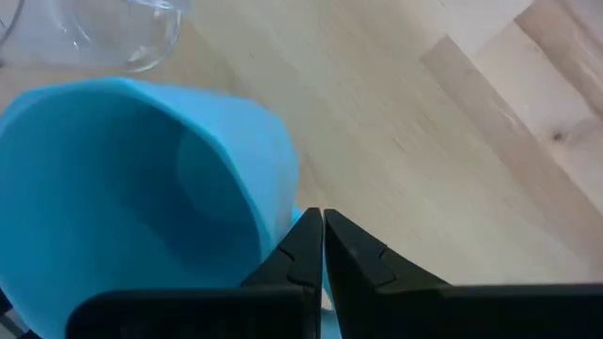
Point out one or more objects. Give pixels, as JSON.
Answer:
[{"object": "mug", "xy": [140, 179]}]

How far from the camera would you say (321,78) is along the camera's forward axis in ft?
0.526

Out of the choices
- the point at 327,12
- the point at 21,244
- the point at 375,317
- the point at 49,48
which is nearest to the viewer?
the point at 375,317

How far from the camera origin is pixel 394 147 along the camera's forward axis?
167 mm

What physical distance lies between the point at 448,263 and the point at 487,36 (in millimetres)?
137

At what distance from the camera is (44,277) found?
9.9 centimetres

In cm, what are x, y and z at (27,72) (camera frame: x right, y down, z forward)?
(-16.5, -5.8, 18.3)

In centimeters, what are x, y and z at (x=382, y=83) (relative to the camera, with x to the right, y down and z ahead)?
(4.2, -4.4, 15.8)

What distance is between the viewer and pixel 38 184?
98 mm

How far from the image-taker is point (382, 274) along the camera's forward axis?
0.211 feet

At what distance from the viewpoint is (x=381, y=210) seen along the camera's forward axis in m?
0.181

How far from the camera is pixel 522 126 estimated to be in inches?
7.54

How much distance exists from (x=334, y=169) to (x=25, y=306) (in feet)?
0.452

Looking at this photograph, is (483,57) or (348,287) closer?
(348,287)

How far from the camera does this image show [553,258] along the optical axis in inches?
8.22

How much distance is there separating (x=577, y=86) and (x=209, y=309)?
23.7cm

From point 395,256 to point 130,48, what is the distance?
0.567 feet

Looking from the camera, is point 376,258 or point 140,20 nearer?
point 376,258
